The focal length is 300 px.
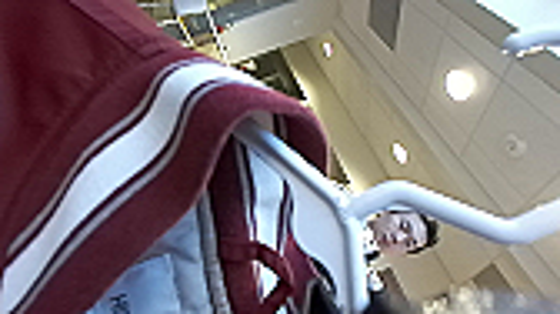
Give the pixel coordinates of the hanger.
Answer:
(435, 208)

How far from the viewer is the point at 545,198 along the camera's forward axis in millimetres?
1865
